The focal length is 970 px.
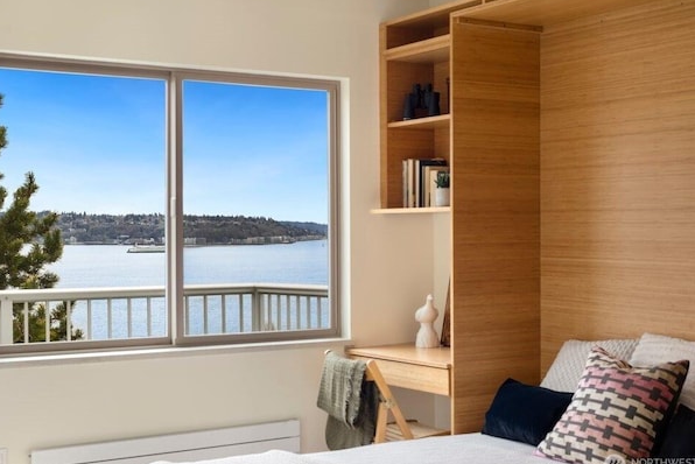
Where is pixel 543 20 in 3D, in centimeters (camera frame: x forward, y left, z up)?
(446, -90, 97)

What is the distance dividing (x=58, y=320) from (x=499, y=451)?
212cm

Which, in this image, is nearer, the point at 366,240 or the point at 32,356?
the point at 32,356

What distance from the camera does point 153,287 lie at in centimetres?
467

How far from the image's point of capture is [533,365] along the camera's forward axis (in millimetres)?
4609

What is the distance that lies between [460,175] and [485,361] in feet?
2.85

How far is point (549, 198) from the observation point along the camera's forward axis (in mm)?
4589

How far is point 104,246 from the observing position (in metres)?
4.56

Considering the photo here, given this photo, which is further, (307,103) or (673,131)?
(307,103)

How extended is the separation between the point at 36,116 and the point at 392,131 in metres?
1.78

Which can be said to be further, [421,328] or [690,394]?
[421,328]

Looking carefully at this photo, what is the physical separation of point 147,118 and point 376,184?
1230 millimetres

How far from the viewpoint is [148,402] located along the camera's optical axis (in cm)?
442

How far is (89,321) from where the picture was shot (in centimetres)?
455

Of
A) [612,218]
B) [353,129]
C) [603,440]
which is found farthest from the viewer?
[353,129]

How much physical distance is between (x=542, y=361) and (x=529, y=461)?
1112mm

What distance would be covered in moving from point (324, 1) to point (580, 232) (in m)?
1.73

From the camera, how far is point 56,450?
165 inches

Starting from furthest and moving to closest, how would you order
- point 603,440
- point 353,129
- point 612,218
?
point 353,129 → point 612,218 → point 603,440

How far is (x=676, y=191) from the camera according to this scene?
394 cm

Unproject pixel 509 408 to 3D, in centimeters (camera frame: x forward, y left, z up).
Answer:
(401, -67, -73)

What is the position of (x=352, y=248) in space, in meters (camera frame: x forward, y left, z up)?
(5.00, -0.03, -0.09)

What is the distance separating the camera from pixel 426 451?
375cm
